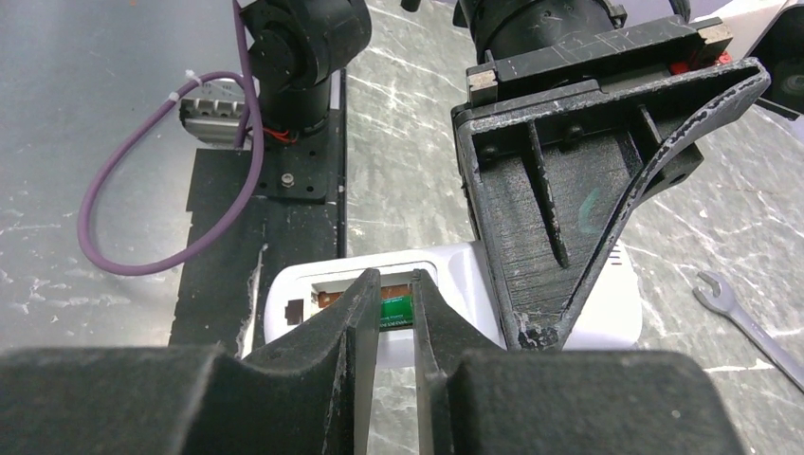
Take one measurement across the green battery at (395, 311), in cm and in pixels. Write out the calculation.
Real span ≈ 1.1 cm
Opposite edges: (394, 297), (397, 328)
Apparent span = sqrt((397 - 394)^2 + (328 - 297)^2) = 31 px
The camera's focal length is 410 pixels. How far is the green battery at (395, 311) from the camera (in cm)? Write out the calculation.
Depth = focal length * real span / apparent span = 410 * 1.1 / 31 = 14.5 cm
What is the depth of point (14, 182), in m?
0.315
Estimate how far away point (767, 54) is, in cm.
15.4
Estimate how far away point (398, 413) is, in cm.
30.7
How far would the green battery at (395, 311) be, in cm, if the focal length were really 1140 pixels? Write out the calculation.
Depth = focal length * real span / apparent span = 1140 * 1.1 / 31 = 40.5 cm
